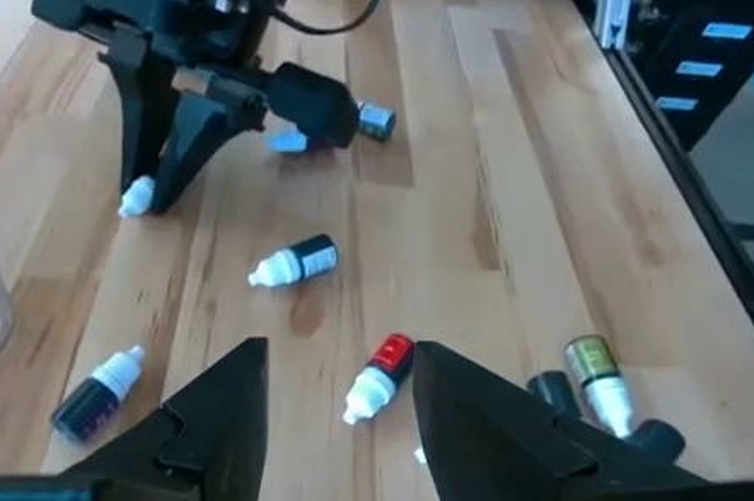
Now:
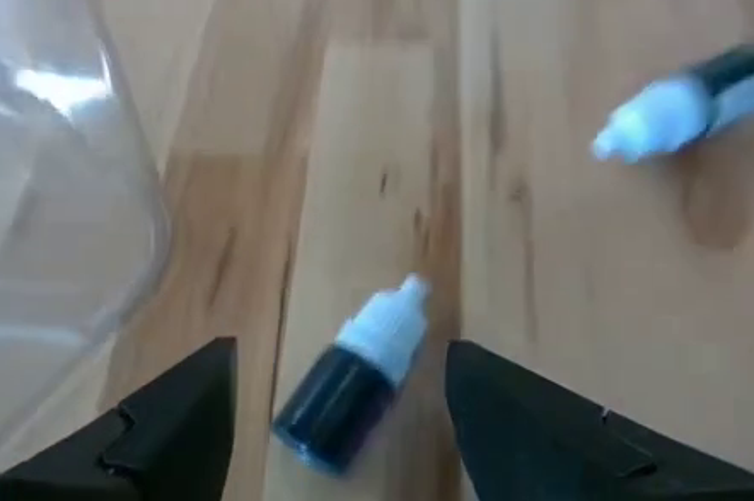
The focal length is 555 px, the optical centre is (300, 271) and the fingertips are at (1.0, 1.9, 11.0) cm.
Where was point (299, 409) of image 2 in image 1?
[64, 408]
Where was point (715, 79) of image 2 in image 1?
[298, 251]
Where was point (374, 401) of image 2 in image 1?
[106, 405]
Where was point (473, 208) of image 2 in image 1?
[185, 313]
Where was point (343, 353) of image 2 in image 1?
[93, 381]
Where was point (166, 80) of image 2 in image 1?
[20, 233]
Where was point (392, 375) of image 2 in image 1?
[116, 392]
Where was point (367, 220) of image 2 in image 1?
[127, 318]
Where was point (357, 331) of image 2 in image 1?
[102, 370]
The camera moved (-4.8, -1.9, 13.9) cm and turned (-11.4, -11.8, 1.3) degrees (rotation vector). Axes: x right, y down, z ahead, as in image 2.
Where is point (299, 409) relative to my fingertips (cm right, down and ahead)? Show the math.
In image 1: (64, 408)
Lens distortion: small
With the camera's turn undone = (64, 408) rotated by (11.4, 11.8, -1.3) degrees = (196, 293)
Disparity in y = 293 - 409 = -116 px
Pixels from centre = 293 - 271 = 22 px
Depth = (focal length * move down - pixels from centre * move ahead) / disparity = (555 * (-1.9) - 22 * 13.9) / (-116) = (-1054.5 - 305.8) / (-116) = -1360.3 / (-116) = 11.7 cm
Right of the camera = (x - centre x) * depth / focal length = (299 - 300) * 11.7 / 555 = 0.0 cm
Down from the camera = (y - centre y) * depth / focal length = (409 - 271) * 11.7 / 555 = 2.9 cm
Offset = (right, down, depth) - fingertips = (0.0, 2.9, 11.7) - (1.0, 1.9, 11.0) = (-1.0, 1.0, 0.7) cm
Is that point where the fingertips would close? maybe
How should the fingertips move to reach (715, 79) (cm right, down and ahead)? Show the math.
In image 1: (298, 251)
Lens distortion: small
With the camera's turn undone = (298, 251) rotated by (11.4, 11.8, -1.3) degrees = (414, 135)
Disparity in x = 414 - 715 = -301 px
Pixels from centre = 414 - 300 = 114 px
Depth = (focal length * move right - pixels from centre * move ahead) / disparity = (555 * (-4.8) - 114 * 13.9) / (-301) = (-2664 - 1584.6) / (-301) = -4248.6 / (-301) = 14.1 cm
Right of the camera ≈ 10.7 cm
Down from the camera ≈ -5.0 cm
Offset = (right, down, depth) - fingertips = (10.7, -5.0, 14.1) - (1.0, 1.9, 11.0) = (9.7, -6.9, 3.1) cm
Is that point where the fingertips would close? no
